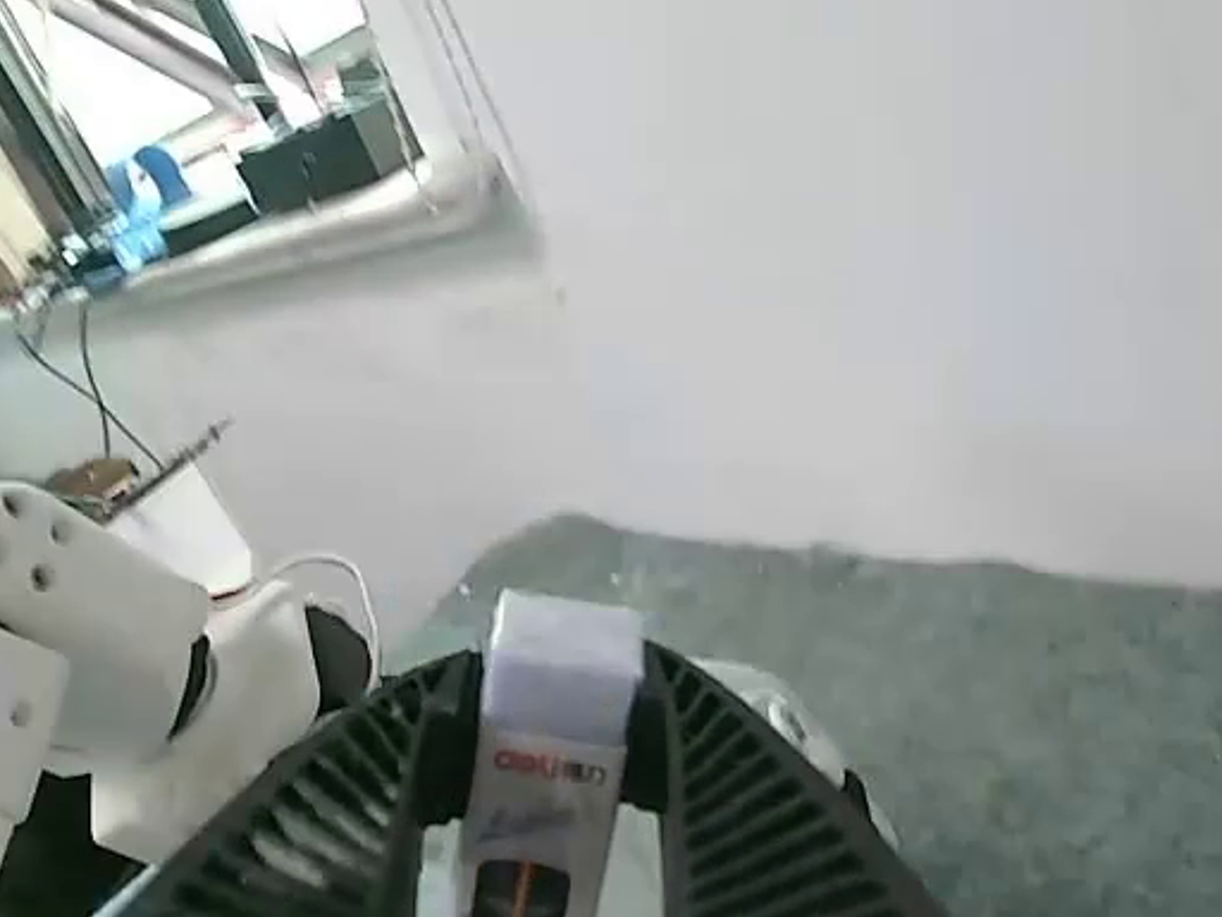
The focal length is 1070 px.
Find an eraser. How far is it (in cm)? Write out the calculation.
Position in the image: (542, 817)
Edge pixels: (466, 810), (612, 831)
Apparent span = √((612 − 466)² + (831 − 810)²) = 148 px
Actual span ≈ 1.7 cm
Depth = focal length × actual span / apparent span = 1070 × 1.7 / 148 = 12.3 cm
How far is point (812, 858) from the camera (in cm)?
9.1
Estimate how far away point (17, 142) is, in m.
1.255
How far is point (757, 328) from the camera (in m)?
0.545
